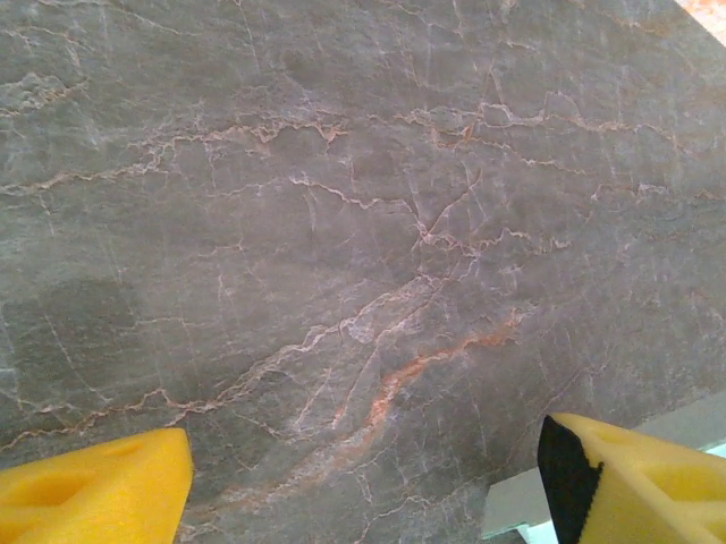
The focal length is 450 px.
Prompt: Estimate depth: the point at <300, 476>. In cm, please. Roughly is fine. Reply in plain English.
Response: Relative to the camera, the point at <300, 476> sits at a depth of 14 cm.

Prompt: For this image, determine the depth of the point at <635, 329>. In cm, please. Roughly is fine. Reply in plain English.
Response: Looking through the camera, the point at <635, 329> is about 25 cm away.

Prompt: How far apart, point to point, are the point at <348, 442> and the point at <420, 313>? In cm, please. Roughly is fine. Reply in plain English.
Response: As the crow flies, the point at <348, 442> to the point at <420, 313> is 5 cm.

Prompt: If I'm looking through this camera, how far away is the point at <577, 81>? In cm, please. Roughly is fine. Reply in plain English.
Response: From where the picture was taken, the point at <577, 81> is about 24 cm away.

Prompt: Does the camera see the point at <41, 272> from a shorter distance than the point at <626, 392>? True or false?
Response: true

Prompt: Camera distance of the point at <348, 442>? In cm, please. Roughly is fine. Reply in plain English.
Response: The point at <348, 442> has a depth from the camera of 15 cm.

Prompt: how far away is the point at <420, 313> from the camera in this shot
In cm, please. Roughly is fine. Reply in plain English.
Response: Seen from the camera, the point at <420, 313> lies at a depth of 17 cm.

